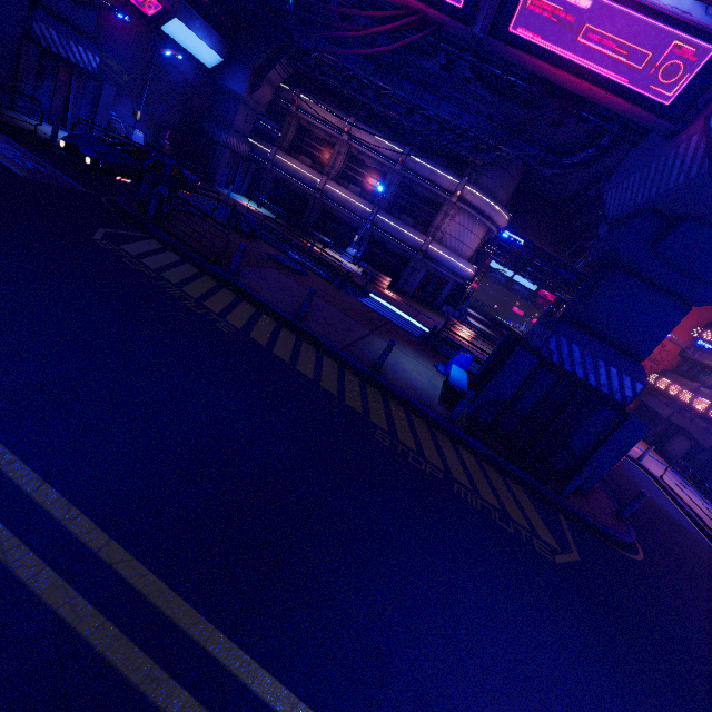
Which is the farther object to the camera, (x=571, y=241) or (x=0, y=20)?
(x=571, y=241)

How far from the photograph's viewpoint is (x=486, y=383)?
12195 mm

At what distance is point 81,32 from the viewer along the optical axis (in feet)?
54.1

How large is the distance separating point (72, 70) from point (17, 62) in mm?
2085

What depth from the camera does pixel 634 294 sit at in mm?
9953

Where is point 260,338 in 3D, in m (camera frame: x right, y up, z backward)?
(-2.42, 0.44, -9.06)

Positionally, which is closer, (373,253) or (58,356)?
(58,356)

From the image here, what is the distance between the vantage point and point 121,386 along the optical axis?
17.4 ft

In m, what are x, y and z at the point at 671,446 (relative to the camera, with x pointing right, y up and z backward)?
(22.49, -6.47, -25.39)

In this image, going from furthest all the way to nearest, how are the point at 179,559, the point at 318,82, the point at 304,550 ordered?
the point at 318,82 → the point at 304,550 → the point at 179,559

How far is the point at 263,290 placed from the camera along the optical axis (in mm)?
11750

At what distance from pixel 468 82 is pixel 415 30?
7531 mm

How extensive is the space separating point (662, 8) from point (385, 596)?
36.2 ft

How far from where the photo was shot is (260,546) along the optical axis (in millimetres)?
4242

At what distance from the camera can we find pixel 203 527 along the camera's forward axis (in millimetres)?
4082

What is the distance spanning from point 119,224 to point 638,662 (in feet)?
51.7

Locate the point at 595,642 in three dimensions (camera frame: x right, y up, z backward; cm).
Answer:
(389, -465, -577)

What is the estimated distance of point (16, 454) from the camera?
3.73 m

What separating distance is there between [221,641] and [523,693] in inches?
148

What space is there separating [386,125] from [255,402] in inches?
1118

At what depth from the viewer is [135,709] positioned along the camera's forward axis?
2641 millimetres

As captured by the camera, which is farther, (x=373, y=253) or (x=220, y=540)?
(x=373, y=253)

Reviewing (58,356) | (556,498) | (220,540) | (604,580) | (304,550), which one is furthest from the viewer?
(556,498)
